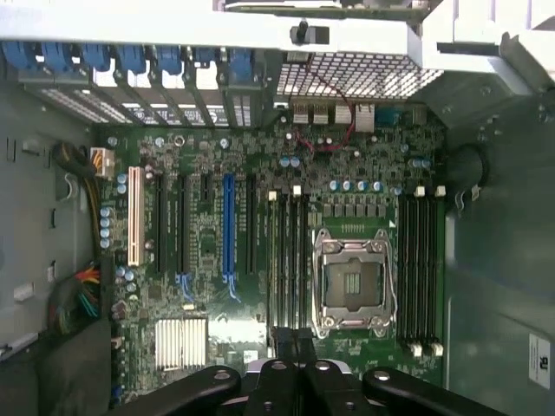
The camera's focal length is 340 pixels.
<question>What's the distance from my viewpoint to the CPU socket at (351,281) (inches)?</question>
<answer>Depth: 12.7 inches.</answer>
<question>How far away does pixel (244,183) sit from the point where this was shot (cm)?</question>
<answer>Approximately 31.8 centimetres.</answer>
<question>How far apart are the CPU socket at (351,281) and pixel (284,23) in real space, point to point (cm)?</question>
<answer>I get 23.1 centimetres.</answer>
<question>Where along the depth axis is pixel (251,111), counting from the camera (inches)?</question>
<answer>Looks like 10.2 inches.</answer>
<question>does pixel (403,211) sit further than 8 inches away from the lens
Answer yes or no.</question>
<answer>Yes</answer>
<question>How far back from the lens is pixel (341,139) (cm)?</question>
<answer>Roughly 32.4 centimetres from the viewpoint.</answer>
